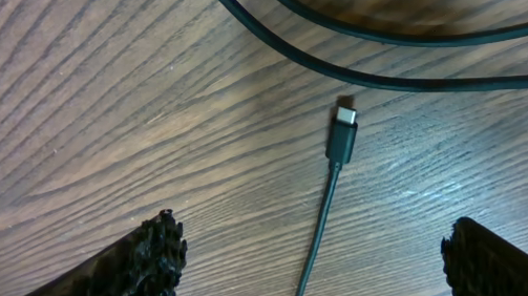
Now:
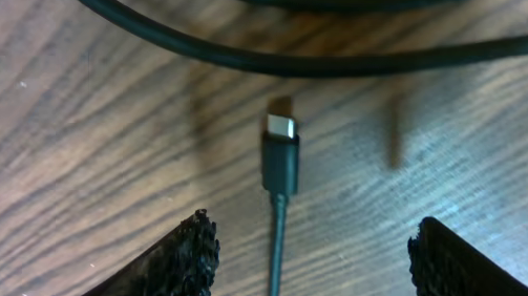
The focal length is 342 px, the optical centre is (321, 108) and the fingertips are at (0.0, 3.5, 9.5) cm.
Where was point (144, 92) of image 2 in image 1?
[253, 82]
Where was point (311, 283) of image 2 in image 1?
[345, 232]
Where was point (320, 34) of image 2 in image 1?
[381, 55]
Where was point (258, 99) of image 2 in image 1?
[331, 94]
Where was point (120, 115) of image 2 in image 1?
[232, 96]
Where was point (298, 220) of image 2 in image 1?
[344, 183]
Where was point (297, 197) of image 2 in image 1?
[347, 166]
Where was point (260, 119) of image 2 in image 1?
[330, 108]
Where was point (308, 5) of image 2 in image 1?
[379, 39]
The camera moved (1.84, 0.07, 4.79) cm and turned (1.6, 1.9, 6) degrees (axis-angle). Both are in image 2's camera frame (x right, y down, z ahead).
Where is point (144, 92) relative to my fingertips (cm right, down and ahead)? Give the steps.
In image 1: (253, 82)
Lens distortion: small
Without the rotation = (253, 82) rotated by (-1.6, -1.9, -6) degrees = (239, 99)
Shift in x = 239 - 144 = 95 px
Pixels from centre = 239 - 321 = -82 px
Depth = (focal length × move right - pixels from centre × move ahead) / shift = (342 × 1.84 - (-82) × 4.79) / 95 = (629.28 - (-392.78)) / 95 = 1022.06 / 95 = 10.8 cm
Right of the camera = (x - centre x) × depth / focal length = (144 - 321) × 10.8 / 342 = -5.6 cm
Down from the camera = (y - centre y) × depth / focal length = (92 - 108) × 10.8 / 342 = -0.5 cm
Offset = (right, down, depth) - fingertips = (-5.6, -0.5, 10.8) - (0.0, 3.5, 9.5) = (-5.6, -4.0, 1.3) cm
Between the fingers? no
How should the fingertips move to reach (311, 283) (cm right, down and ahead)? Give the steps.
In image 1: (345, 232)
Lens distortion: small
Without the rotation = (345, 232) rotated by (-1.6, -1.9, -6) degrees = (347, 240)
Shift in y = 240 - 283 = -43 px
Pixels from centre = 240 - 108 = 132 px
Depth = (focal length × move down - pixels from centre × move ahead) / shift = (342 × 0.07 - 132 × 4.79) / (-43) = (23.94 - 632.28) / (-43) = -608.34 / (-43) = 14.1 cm
Right of the camera = (x - centre x) × depth / focal length = (311 - 321) × 14.1 / 342 = -0.4 cm
Down from the camera = (y - centre y) × depth / focal length = (283 - 108) × 14.1 / 342 = 7.2 cm
Offset = (right, down, depth) - fingertips = (-0.4, 7.2, 14.1) - (0.0, 3.5, 9.5) = (-0.4, 3.7, 4.6) cm
Between the fingers? no
